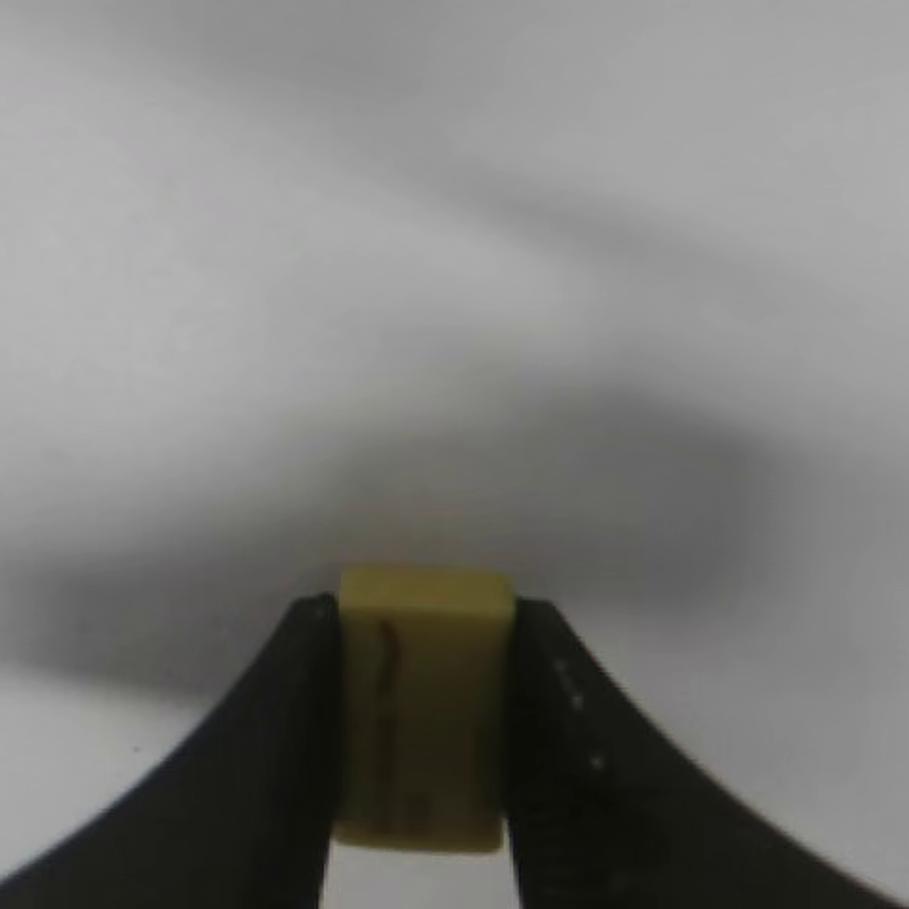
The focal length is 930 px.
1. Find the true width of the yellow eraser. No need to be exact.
About 2cm across.
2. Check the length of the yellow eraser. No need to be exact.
Around 3cm long.
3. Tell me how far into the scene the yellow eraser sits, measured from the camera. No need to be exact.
Somewhere near 11cm.
